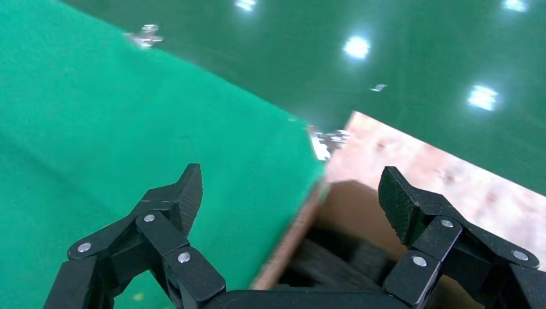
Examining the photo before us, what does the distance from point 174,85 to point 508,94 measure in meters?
0.630

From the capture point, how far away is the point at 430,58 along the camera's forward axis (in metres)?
0.529

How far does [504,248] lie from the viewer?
8.9cm

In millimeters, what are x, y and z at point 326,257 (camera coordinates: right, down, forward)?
(73, 141, 394)

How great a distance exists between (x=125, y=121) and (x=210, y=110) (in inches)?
6.73

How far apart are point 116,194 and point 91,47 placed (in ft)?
1.200

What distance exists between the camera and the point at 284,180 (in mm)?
481

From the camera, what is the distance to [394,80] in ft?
1.751

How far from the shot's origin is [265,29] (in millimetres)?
610

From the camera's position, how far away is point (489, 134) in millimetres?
479

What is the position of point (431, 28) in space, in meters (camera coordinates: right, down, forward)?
(0.310, -0.256, 0.552)

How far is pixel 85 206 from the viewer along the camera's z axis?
0.489 meters

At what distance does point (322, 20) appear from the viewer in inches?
23.70

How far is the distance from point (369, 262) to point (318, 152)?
19.8 centimetres

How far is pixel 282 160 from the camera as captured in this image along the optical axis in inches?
19.46

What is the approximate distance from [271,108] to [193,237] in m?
0.268

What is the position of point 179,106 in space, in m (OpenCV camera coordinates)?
(-0.186, -0.100, 0.550)

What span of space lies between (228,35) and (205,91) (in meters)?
0.151
